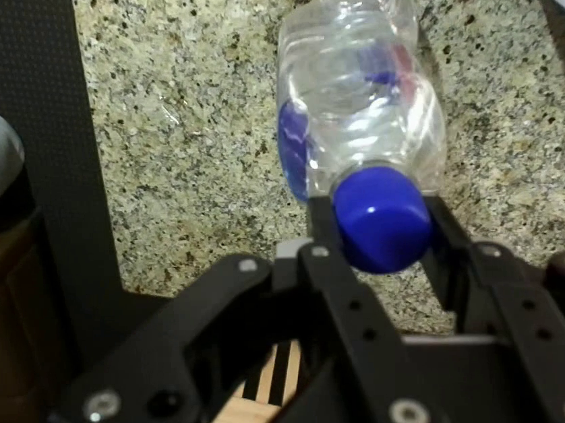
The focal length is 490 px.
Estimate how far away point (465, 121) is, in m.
0.55
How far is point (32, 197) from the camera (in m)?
1.97
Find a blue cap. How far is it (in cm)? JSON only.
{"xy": [381, 212], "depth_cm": 15.2}
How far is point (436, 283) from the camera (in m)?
0.15
